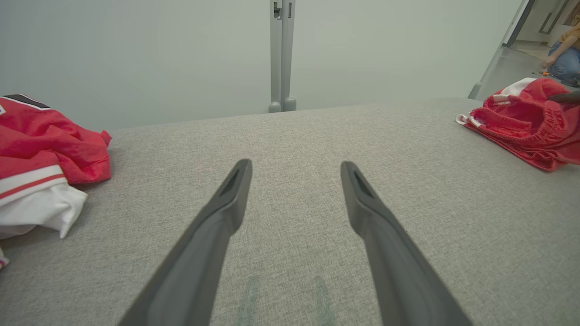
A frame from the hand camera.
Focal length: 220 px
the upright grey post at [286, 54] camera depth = 60 cm
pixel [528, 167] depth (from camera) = 28 cm
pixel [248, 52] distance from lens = 56 cm
